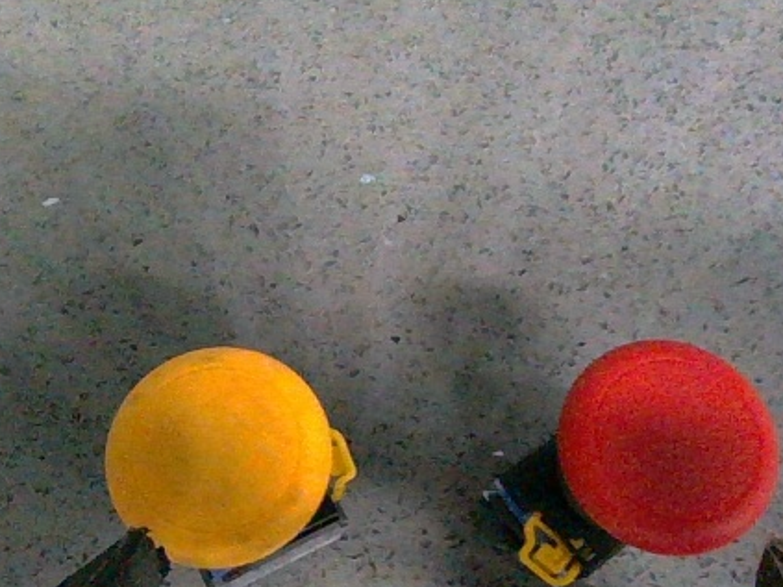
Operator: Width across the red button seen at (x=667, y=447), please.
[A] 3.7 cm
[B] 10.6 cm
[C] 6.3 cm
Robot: A
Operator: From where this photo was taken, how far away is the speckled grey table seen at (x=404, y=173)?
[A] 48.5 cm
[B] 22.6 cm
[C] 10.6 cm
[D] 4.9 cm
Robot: B
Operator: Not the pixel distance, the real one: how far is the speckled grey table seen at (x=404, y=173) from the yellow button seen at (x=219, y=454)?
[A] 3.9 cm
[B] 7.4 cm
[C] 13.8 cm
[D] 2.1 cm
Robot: C
